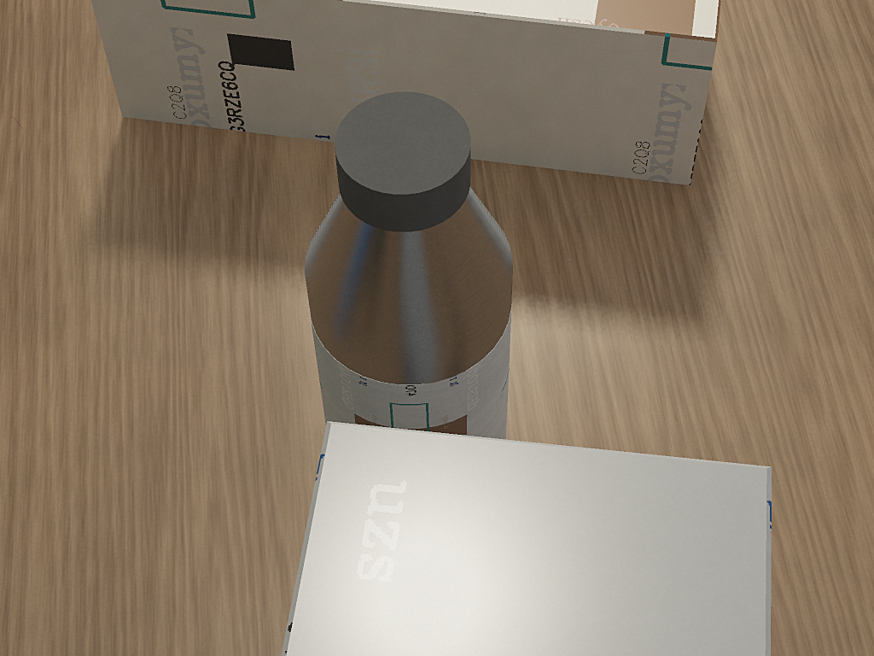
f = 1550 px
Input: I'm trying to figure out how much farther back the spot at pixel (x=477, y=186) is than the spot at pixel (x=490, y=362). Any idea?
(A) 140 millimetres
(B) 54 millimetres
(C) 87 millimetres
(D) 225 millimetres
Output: (A) 140 millimetres
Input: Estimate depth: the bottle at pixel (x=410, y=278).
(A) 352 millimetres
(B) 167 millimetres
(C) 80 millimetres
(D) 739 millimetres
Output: (A) 352 millimetres
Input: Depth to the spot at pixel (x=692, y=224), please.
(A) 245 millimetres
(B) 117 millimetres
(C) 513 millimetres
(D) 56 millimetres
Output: (C) 513 millimetres
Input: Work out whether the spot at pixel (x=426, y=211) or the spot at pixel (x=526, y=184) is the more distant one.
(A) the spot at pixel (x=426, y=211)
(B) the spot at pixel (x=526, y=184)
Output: (B) the spot at pixel (x=526, y=184)
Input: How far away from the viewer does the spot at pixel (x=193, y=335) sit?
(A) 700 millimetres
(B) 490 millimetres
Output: (B) 490 millimetres
